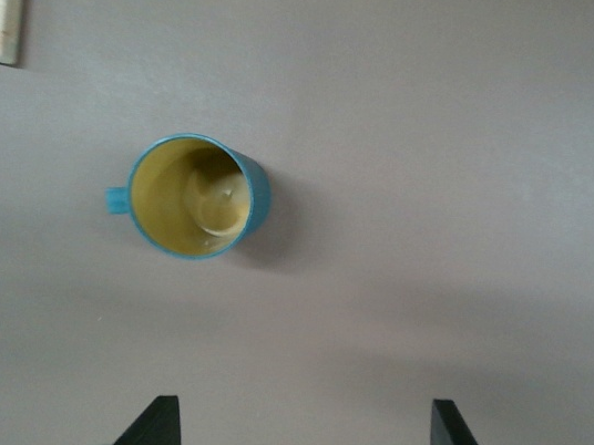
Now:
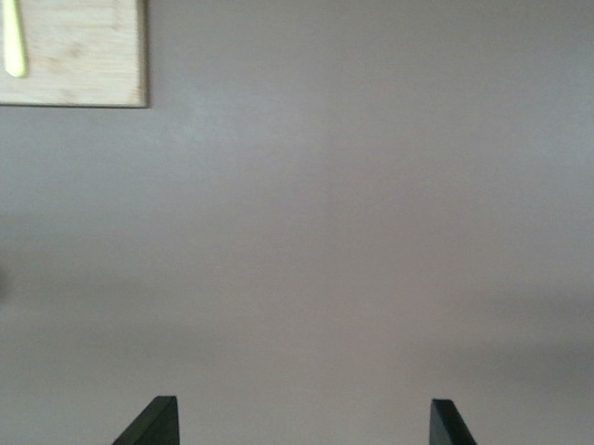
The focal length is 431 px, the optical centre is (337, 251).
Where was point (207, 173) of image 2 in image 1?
[99, 183]
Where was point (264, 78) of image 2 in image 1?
[204, 62]
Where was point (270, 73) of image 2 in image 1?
[215, 58]
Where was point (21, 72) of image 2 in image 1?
out of view
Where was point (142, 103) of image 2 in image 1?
[7, 58]
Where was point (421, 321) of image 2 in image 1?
[370, 435]
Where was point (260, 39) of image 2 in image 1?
[208, 5]
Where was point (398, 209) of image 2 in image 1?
[364, 283]
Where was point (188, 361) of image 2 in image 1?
[32, 443]
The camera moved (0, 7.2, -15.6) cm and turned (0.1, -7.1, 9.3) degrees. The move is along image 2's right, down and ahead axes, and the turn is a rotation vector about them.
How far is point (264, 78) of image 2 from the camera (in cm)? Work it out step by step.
Same point in image 1: (204, 62)
Lens distortion: small
Corrected for the turn = (204, 62) rotated by (-0.1, 7.1, -9.3) degrees = (233, 88)
Disparity in x = 233 - 264 = -31 px
Pixels from centre = 233 - 337 = -104 px
Depth = (focal length · move right - pixels from centre · move ahead) / disparity = (431 · 0 - (-104) · (-15.6)) / (-31) = (0 - 1622.4) / (-31) = -1622.4 / (-31) = 52.3 cm
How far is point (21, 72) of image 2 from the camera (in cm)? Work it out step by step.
Same point in image 1: out of view, so can't triangulate
Estimated depth ≈ 53.9 cm
